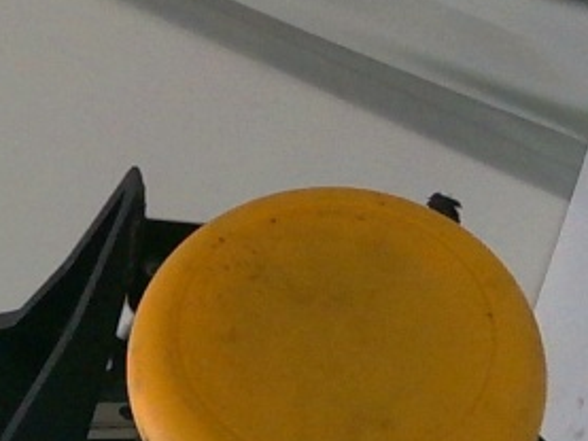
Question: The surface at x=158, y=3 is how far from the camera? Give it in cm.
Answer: 82.0

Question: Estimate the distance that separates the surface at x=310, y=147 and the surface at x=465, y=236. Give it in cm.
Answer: 76.8

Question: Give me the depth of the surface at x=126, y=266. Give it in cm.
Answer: 22.6

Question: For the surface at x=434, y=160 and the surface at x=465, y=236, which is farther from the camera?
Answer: surface at x=434, y=160

